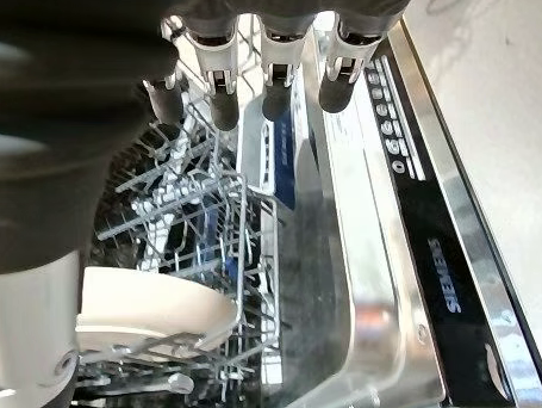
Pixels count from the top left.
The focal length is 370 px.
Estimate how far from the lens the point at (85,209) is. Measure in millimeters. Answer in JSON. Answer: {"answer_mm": 66}
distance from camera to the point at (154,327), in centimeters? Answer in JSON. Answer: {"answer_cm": 25.2}
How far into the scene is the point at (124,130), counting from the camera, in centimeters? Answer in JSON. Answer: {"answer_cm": 6.0}
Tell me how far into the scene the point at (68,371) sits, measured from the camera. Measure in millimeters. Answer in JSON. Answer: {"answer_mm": 86}
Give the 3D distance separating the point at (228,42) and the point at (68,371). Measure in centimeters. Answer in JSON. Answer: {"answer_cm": 11.3}
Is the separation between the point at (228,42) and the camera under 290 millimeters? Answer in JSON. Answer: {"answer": true}
